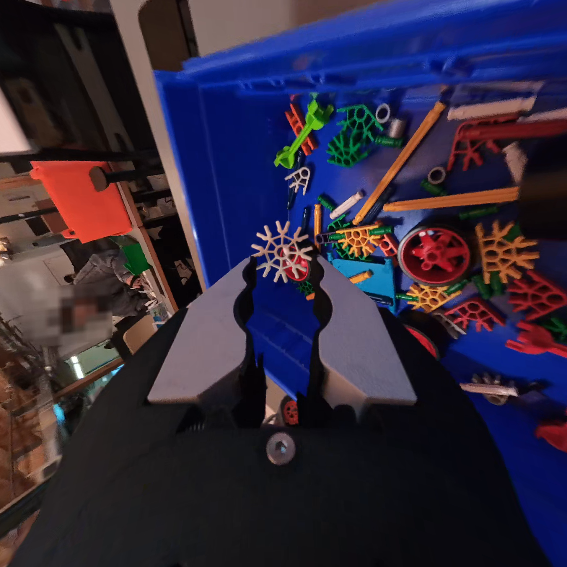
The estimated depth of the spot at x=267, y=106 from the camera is 7.1 inches.
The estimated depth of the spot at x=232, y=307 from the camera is 3.7 inches.
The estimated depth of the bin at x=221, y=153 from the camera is 6.9 inches.
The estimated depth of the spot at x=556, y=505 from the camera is 5.3 inches.
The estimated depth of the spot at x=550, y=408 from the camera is 6.2 inches.
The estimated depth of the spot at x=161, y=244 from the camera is 64.1 inches.
